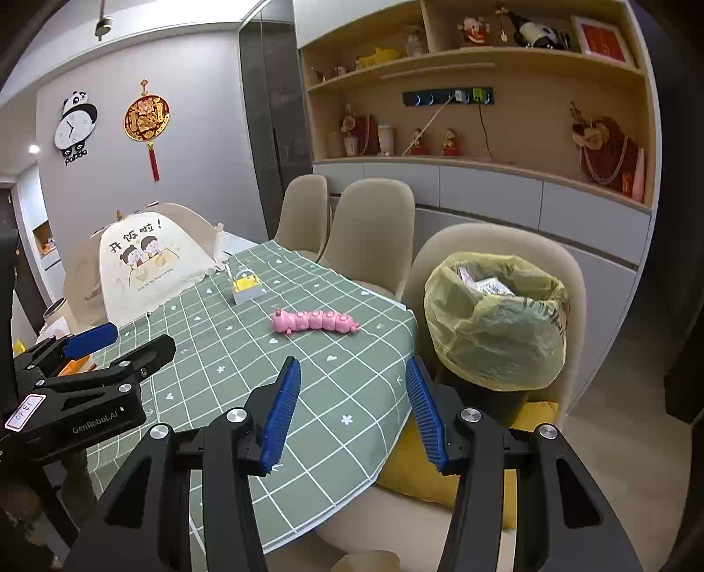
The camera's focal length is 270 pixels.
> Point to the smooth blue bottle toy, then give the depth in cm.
Not in frame
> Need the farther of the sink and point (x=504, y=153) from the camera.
Sink not found
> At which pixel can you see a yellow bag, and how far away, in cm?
(x=493, y=326), 30.9 centimeters
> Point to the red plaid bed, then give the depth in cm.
Can't see any red plaid bed
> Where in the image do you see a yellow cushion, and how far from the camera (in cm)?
(x=409, y=467), 43.3 centimeters
